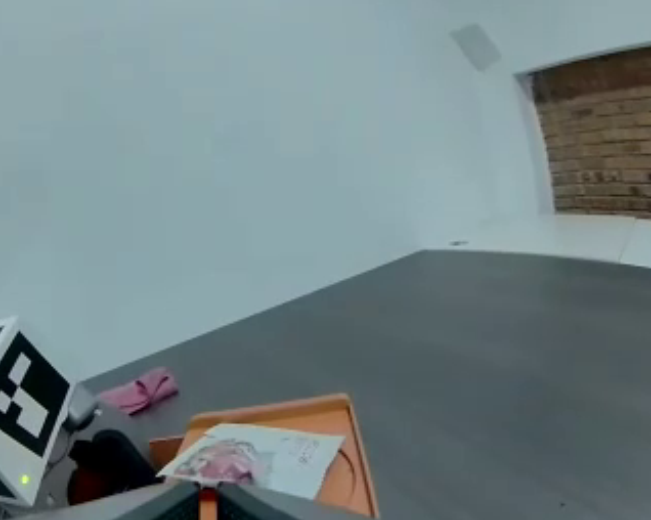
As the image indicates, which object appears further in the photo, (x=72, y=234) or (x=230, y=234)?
(x=230, y=234)

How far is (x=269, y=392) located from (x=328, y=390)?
0.079m

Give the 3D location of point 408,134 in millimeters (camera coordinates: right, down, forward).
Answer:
(284, -415, 1072)

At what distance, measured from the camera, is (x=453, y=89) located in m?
1.262

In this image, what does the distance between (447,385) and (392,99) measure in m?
0.953

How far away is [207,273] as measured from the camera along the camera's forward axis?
66.5 centimetres

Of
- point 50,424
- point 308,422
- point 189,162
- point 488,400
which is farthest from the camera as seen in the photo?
point 189,162

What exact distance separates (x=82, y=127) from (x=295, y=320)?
60.7 centimetres

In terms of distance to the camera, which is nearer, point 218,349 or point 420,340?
point 420,340

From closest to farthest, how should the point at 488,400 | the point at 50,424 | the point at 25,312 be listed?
1. the point at 50,424
2. the point at 488,400
3. the point at 25,312

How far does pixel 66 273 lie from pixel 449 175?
1.257 metres

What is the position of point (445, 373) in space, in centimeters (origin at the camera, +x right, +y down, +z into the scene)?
(15.1, 12.9, 36.9)

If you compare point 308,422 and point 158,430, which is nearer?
point 308,422

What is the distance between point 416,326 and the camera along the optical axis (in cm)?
51.7

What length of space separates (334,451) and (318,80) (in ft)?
3.027

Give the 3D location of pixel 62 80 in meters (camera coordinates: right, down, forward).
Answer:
(-0.497, -0.421, 0.472)

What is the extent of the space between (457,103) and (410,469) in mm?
1394

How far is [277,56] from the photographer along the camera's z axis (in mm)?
783

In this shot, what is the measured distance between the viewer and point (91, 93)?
0.511m

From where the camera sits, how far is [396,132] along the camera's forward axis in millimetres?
1035

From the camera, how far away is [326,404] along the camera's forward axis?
218mm

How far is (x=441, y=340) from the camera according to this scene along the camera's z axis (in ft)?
1.493

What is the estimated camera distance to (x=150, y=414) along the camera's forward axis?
34.6 centimetres
